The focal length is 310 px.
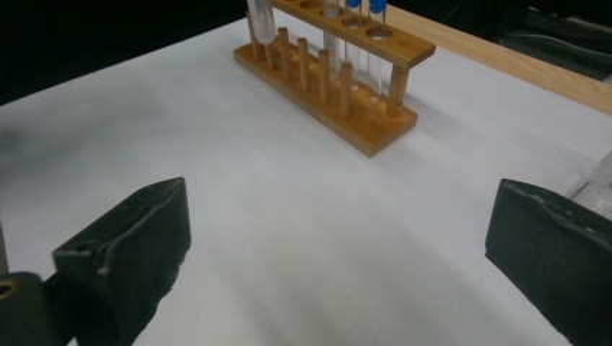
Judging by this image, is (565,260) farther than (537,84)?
No

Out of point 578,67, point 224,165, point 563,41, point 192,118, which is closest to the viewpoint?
point 224,165

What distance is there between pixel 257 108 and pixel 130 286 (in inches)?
11.79

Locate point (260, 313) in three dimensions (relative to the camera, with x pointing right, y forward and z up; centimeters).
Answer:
(-2.9, 20.4, -9.2)

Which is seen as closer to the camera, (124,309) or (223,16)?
(124,309)

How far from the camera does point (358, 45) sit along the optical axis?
271mm

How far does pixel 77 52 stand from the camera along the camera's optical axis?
44.8 centimetres

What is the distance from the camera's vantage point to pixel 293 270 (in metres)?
0.222

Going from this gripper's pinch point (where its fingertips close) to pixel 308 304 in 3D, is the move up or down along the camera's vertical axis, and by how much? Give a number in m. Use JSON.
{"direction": "down", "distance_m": 0.081}

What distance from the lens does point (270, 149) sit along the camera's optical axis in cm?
30.4

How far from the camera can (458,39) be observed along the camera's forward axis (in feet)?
1.524

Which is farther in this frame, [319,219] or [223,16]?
[223,16]

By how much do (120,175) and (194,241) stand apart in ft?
0.368

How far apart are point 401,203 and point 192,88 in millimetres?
279

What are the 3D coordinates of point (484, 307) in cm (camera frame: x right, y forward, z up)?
(11.4, 19.9, -8.7)

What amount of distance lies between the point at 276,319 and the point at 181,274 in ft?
0.252

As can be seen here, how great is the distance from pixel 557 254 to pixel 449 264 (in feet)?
0.545

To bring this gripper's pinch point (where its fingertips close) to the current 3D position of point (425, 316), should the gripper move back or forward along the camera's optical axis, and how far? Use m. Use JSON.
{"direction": "forward", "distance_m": 0.085}

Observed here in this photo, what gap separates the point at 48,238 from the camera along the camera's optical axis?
0.249 m

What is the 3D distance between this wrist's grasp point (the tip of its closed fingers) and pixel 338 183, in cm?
16.1

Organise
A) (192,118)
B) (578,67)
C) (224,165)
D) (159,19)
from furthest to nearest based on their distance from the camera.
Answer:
(578,67)
(159,19)
(192,118)
(224,165)

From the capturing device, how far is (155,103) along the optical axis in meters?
0.364

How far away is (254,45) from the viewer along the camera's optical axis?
0.375 m

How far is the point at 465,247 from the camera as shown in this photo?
0.227 m

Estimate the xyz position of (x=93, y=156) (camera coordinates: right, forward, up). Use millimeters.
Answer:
(-211, 309, 16)

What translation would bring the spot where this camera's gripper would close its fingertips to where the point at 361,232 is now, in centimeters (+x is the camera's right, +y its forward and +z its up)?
(3.4, 12.7, -4.0)

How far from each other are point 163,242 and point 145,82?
1.260 feet
